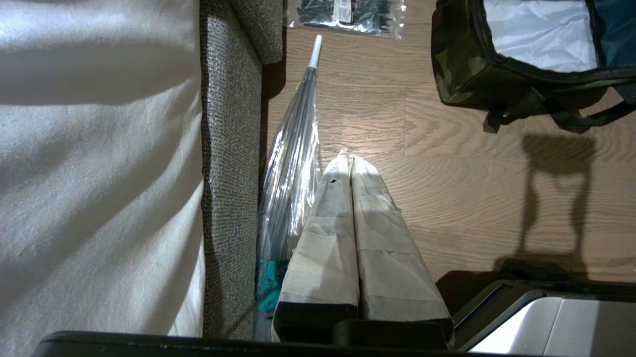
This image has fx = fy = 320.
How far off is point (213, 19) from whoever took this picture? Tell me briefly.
It's roughly 303 mm from the lens.

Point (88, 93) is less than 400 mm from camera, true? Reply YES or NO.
YES

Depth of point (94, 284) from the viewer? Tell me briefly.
About 166 mm from the camera.

